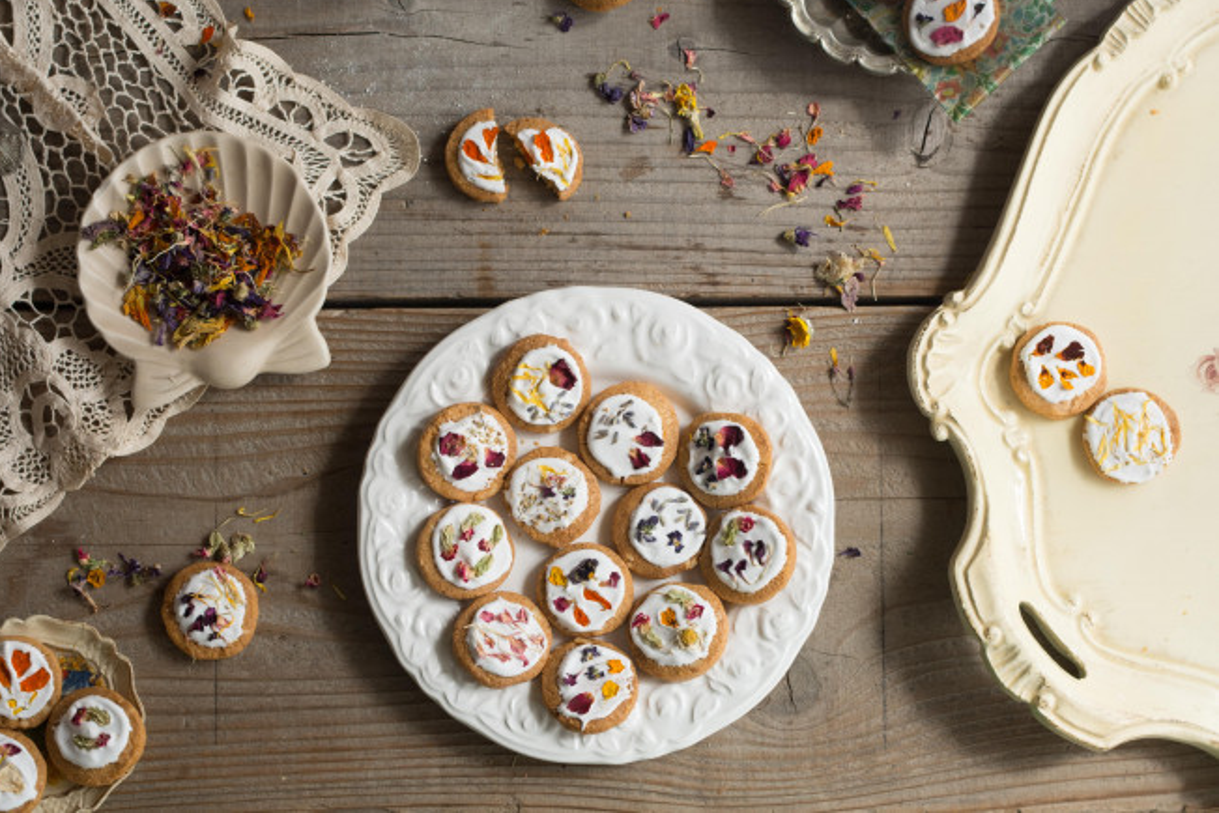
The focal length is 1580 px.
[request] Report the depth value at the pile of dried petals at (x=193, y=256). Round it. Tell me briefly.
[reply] The pile of dried petals at (x=193, y=256) sits about 86 centimetres away.
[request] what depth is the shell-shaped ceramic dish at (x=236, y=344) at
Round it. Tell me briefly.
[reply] 87 centimetres.
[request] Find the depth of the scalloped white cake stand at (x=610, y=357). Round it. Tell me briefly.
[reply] That's 90 centimetres.
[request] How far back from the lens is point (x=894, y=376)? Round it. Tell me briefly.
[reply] About 93 centimetres.
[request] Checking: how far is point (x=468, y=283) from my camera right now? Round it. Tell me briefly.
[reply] 92 centimetres or so.
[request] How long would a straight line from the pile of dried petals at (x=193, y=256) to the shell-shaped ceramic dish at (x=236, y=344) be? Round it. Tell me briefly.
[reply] ~5 centimetres
